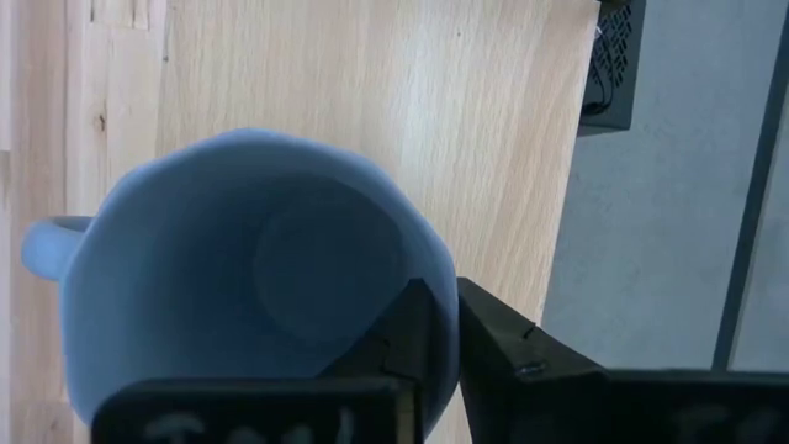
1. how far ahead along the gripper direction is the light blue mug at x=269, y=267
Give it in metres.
0.04 m.
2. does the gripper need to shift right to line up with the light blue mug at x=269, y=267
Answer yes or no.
No.
